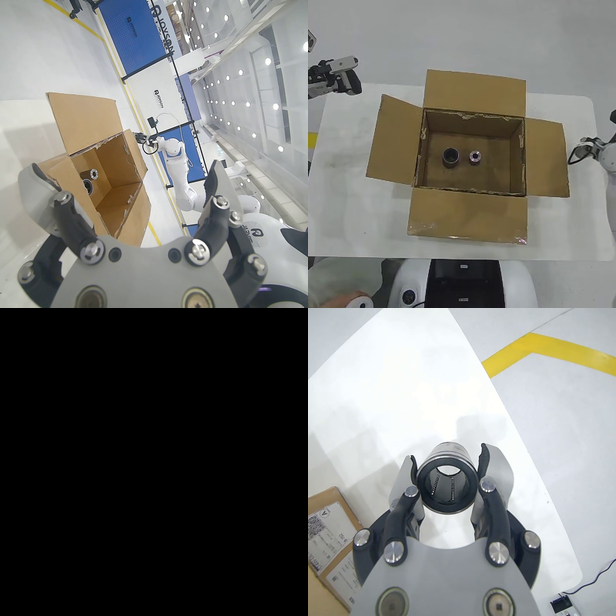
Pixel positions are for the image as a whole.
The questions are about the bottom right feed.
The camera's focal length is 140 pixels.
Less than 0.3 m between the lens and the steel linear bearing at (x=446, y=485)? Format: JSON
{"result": true}
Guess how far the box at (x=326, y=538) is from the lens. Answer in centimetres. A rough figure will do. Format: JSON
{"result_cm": 19}
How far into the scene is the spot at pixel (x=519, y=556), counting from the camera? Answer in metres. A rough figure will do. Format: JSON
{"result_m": 0.07}
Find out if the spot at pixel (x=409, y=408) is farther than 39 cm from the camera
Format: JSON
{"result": false}
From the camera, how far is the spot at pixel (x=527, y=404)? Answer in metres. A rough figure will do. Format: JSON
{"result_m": 0.75}
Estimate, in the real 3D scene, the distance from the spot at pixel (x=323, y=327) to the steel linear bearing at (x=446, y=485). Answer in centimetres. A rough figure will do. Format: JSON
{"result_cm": 148}
